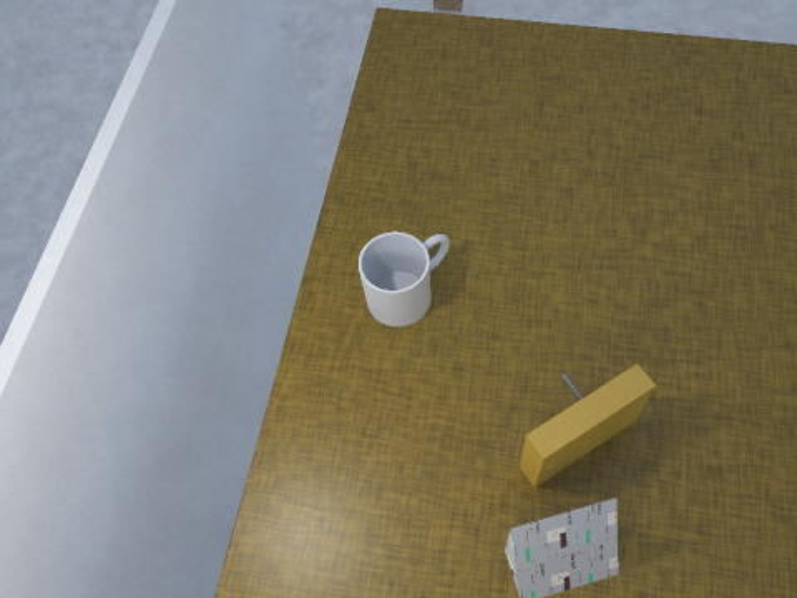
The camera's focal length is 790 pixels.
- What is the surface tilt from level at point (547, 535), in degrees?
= 63
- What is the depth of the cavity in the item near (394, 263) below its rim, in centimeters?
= 8.3
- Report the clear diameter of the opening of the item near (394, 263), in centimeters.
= 7.4
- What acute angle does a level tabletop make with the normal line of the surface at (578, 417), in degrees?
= 90
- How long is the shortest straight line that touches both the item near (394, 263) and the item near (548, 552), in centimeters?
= 28.3
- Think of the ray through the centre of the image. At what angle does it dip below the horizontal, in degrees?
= 61
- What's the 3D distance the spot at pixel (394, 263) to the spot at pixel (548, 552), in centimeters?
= 38.7
